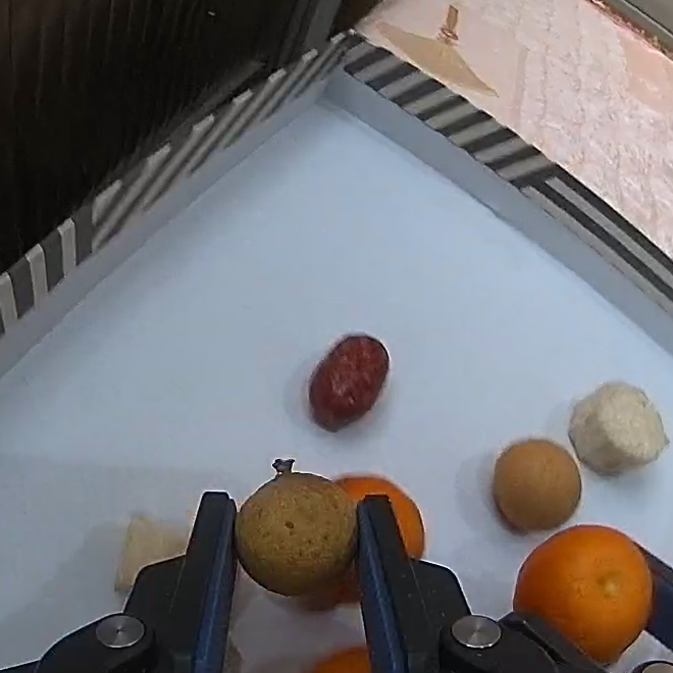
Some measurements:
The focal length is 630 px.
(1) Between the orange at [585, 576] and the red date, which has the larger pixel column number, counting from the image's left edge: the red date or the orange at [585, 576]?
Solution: The orange
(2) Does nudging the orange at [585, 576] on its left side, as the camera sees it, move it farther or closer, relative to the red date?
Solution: Farther
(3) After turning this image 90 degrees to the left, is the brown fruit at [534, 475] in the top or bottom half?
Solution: Top
